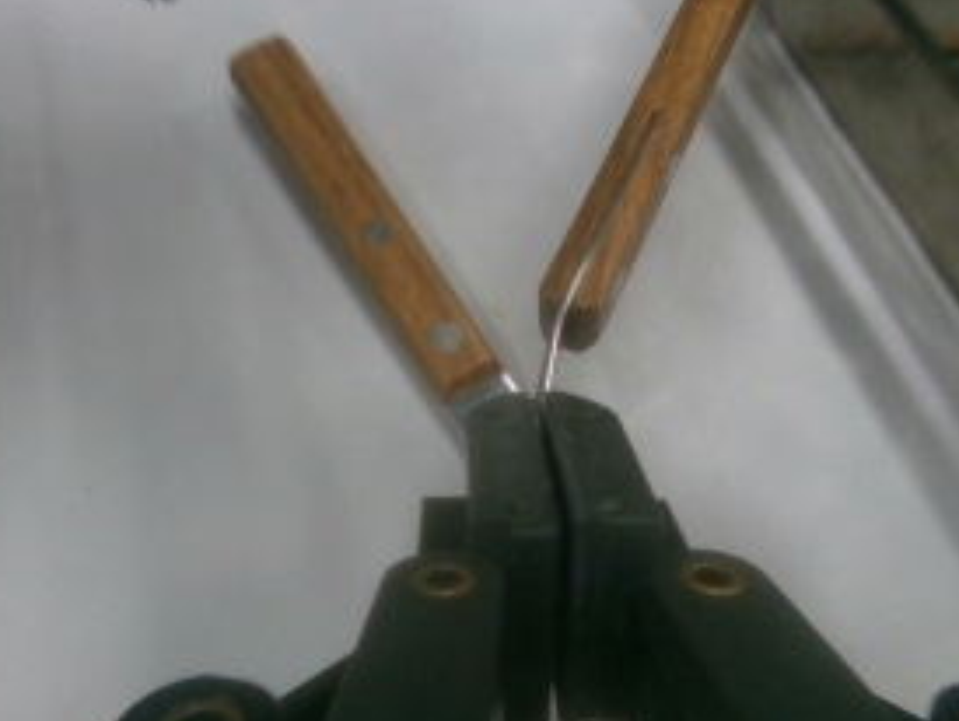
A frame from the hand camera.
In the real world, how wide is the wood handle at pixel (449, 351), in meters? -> Somewhere near 0.012 m.
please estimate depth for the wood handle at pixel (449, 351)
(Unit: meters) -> 0.139 m from the camera.
